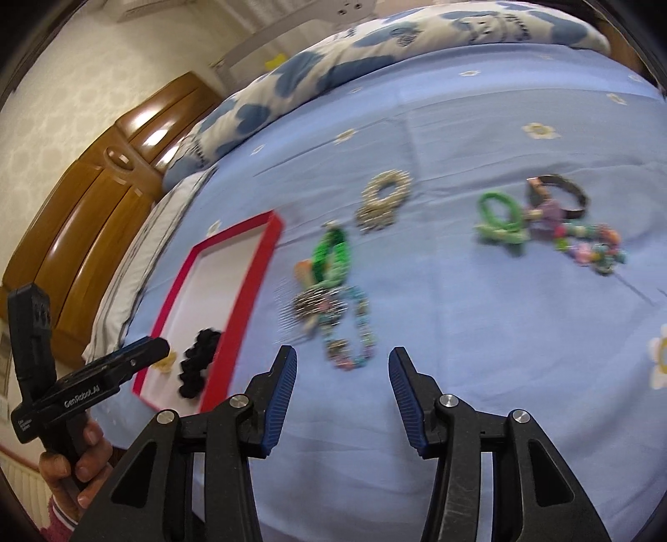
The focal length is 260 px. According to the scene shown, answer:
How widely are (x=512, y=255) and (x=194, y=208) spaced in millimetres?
785

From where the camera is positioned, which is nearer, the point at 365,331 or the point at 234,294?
the point at 365,331

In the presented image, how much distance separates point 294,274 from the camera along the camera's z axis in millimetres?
277

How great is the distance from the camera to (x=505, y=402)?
0.12 m

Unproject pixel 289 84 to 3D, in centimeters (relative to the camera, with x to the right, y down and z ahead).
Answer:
(-16.9, -68.8, 66.1)

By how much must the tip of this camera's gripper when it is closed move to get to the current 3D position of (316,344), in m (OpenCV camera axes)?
(-0.020, 0.012, 0.083)

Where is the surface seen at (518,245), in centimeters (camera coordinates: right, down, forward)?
(14.4, -3.3, 16.7)

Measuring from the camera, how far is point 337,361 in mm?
193

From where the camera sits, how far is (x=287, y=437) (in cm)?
17.2

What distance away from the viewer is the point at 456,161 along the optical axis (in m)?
0.25

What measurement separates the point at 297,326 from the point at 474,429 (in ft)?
0.62

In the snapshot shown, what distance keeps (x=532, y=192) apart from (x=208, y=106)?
5.902 feet

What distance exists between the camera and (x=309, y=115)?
0.60m

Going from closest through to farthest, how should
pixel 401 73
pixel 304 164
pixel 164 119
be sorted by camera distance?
pixel 304 164
pixel 401 73
pixel 164 119

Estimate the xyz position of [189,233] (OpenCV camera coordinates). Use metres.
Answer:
(-0.377, -0.134, 0.561)

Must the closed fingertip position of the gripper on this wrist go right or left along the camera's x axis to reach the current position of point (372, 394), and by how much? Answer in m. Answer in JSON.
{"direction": "right", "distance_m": 0.021}

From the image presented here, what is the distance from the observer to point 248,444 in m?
0.06

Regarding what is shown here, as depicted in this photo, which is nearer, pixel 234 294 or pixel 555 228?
pixel 555 228

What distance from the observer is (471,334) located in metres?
0.15

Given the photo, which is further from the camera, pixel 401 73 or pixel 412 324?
pixel 401 73

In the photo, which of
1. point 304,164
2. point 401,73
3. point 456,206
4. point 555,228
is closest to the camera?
point 555,228

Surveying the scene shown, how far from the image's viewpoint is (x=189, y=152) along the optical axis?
0.81m

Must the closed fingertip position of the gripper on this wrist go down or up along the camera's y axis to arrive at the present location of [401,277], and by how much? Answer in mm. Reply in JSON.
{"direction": "up", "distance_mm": 44}

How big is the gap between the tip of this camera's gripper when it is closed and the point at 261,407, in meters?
0.06

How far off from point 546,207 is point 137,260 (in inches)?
33.79

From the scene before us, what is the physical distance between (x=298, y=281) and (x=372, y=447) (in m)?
0.18

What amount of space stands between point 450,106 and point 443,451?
0.46m
